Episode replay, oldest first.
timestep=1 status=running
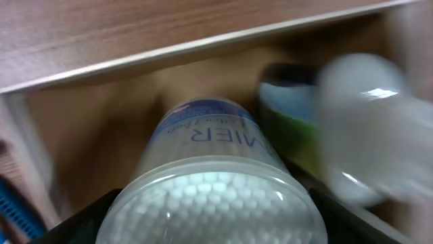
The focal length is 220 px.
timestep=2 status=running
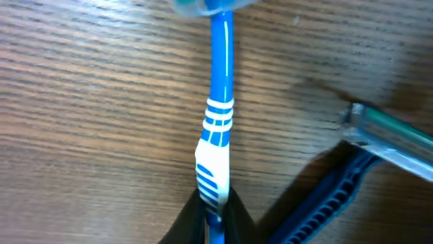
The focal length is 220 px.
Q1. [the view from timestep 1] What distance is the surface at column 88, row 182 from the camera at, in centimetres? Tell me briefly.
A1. The camera is 19.8 cm from the surface at column 88, row 182.

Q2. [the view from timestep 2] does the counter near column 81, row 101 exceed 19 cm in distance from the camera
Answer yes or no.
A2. no

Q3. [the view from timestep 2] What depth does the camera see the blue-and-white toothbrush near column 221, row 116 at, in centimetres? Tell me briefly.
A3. That's 7.0 cm.

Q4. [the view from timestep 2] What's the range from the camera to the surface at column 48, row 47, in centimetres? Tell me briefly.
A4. Roughly 6.6 cm.

